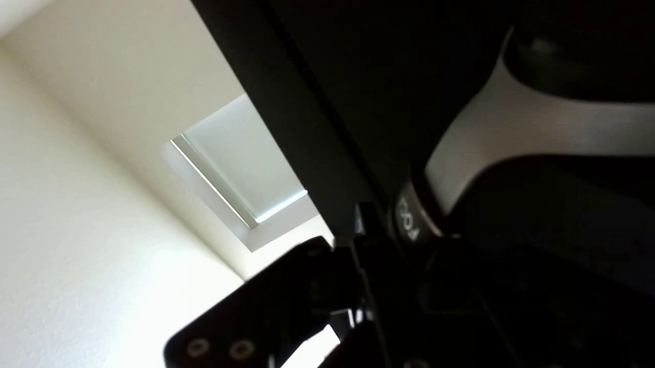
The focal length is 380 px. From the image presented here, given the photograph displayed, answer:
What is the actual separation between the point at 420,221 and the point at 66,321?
7.038 ft

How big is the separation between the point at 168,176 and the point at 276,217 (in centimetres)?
107.5

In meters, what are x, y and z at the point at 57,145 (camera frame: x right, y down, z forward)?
(-1.656, -0.246, 2.297)

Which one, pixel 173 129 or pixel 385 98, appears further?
pixel 173 129

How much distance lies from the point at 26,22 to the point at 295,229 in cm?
233.3

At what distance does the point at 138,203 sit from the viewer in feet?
9.132

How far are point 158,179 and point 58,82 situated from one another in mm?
915

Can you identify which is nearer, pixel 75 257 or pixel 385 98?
pixel 385 98

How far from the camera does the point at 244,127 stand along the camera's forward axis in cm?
311.7

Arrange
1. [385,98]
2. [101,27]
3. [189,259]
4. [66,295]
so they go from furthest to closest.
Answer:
[189,259], [101,27], [66,295], [385,98]

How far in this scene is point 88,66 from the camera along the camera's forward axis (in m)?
2.403

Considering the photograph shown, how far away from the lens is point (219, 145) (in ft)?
10.529

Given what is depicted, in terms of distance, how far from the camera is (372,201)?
0.820ft

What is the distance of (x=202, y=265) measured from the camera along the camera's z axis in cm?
317.9

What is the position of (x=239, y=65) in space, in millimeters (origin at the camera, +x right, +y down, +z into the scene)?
(-63, -86, 268)

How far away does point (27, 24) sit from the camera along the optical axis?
222.0 cm

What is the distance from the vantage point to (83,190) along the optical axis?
2319 mm
